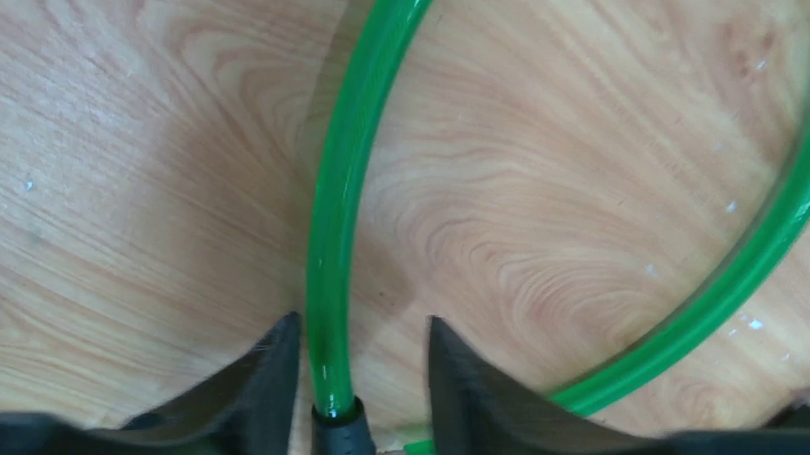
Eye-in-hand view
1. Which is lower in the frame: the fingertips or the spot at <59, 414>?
the spot at <59, 414>
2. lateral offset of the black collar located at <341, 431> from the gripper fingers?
0.007 m to the left
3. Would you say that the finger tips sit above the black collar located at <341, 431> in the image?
yes
